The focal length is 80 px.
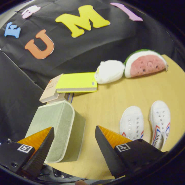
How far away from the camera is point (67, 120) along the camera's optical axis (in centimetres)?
25.6

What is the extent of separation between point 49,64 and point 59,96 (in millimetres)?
430

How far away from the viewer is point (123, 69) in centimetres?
42.1

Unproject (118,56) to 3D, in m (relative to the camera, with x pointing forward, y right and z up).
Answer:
(0.597, 0.232, 0.334)

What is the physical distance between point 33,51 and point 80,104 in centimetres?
70.9

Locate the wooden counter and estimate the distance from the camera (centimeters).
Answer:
(111, 102), 39.5 centimeters

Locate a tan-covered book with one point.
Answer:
(50, 90)

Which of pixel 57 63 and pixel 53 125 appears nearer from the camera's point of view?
pixel 53 125

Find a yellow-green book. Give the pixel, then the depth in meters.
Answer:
(76, 82), 0.501 meters

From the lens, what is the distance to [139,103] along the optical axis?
12.73 inches

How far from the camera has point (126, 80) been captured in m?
0.465

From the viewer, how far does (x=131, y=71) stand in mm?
403

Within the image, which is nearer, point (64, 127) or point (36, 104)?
point (64, 127)

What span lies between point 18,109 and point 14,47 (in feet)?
2.745

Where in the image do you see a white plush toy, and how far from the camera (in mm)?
(109,72), 429 mm

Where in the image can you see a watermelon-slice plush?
[145, 63]

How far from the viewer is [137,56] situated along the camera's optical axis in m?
0.347

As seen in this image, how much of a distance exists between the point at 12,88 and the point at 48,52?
617mm

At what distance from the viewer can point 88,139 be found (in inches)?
11.39

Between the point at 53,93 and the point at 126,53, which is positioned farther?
the point at 126,53

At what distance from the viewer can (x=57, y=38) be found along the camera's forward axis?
481 millimetres

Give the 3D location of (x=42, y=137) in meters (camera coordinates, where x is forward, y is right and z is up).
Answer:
(0.086, -0.069, -0.076)
